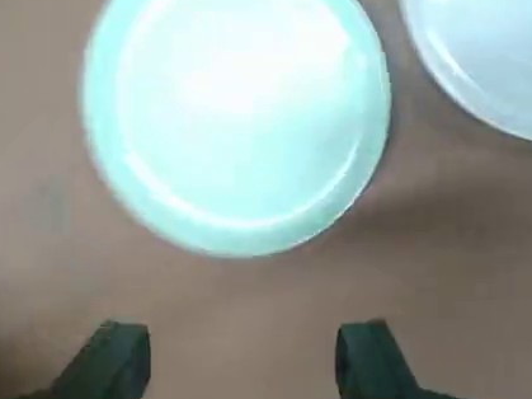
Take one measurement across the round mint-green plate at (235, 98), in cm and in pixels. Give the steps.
Physical size ≈ 19.1 cm
Edge pixels: (80, 97), (390, 97)
Size in pixels = 390 - 80 = 310 px
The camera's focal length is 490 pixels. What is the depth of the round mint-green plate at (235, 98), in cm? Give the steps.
Distance = focal length · physical size / size in pixels = 490 · 19.1 / 310 = 30.2 cm
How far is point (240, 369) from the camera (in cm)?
34.3
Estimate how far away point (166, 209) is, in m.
0.320
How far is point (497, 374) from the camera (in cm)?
30.6
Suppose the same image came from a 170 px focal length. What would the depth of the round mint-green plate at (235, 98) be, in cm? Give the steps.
Distance = focal length · physical size / size in pixels = 170 · 19.1 / 310 = 10.5 cm
